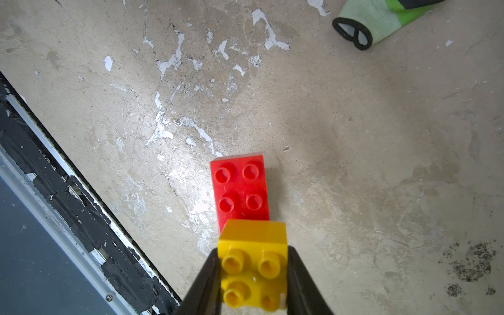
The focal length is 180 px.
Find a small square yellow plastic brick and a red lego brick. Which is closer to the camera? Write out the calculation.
Small square yellow plastic brick: at (252, 241), depth ≈ 8.0 cm
Red lego brick: at (239, 177), depth ≈ 10.5 cm
Comparison: 8.0 < 10.5
Closer: small square yellow plastic brick
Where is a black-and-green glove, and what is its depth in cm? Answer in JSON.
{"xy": [368, 20], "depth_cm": 19.5}
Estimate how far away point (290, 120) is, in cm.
23.0
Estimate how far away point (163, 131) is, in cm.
23.9
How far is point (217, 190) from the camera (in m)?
0.11
